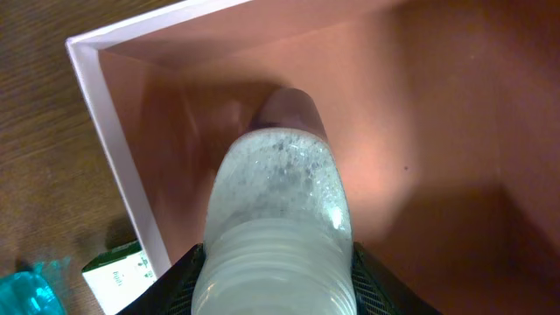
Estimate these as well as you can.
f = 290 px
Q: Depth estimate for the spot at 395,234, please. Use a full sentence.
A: The photo places the spot at 395,234 at a depth of 20.1 centimetres.
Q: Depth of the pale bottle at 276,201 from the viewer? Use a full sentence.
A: Relative to the camera, the pale bottle at 276,201 sits at a depth of 8.1 centimetres.
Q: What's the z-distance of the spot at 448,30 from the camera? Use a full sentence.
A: The range from the camera to the spot at 448,30 is 17.3 centimetres.
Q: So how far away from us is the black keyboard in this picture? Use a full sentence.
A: I can't see the black keyboard here.
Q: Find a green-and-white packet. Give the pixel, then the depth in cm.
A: 118,276, 18.8 centimetres
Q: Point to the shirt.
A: I'd need a view that shows the shirt, and this one doesn't.
